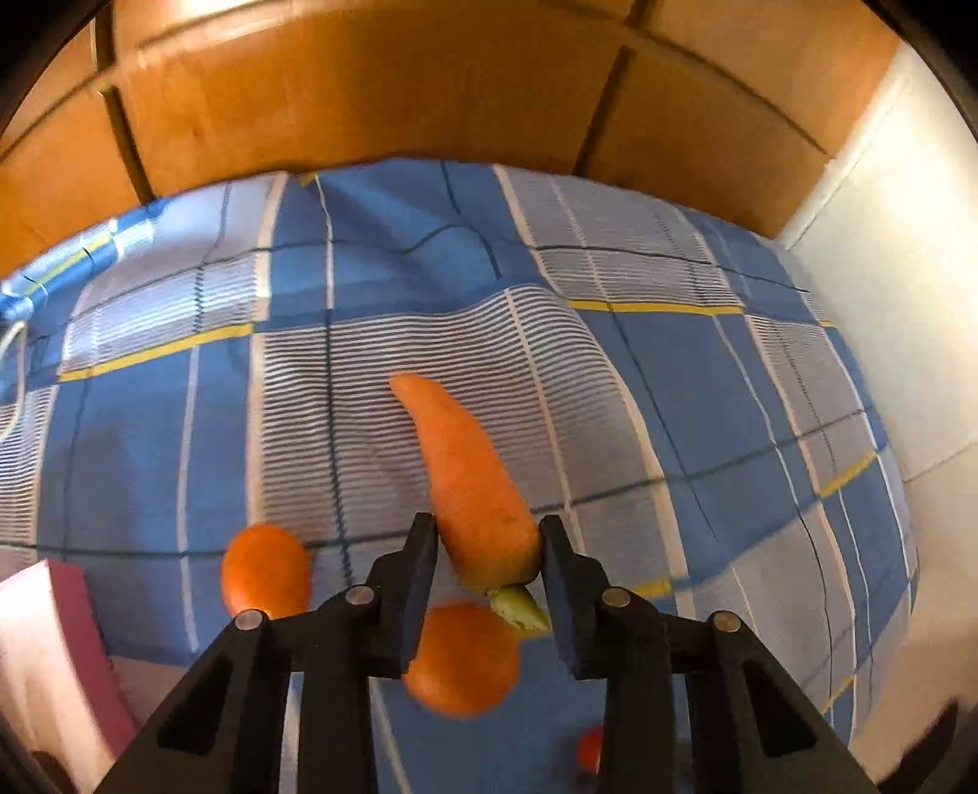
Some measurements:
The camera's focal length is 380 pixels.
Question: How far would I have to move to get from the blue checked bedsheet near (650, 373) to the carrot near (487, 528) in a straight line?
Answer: Around 5.5in, point to point.

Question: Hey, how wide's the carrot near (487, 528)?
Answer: 1.0in, roughly.

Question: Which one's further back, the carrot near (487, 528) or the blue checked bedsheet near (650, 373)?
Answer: The blue checked bedsheet is further away.

